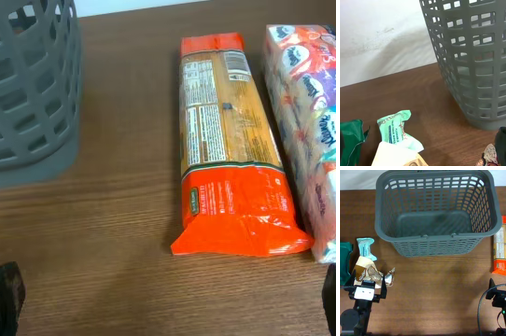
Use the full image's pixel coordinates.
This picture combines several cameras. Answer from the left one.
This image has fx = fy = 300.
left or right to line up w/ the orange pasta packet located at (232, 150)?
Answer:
That's right.
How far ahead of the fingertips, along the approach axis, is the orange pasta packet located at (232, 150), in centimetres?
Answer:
About 16.6 centimetres.
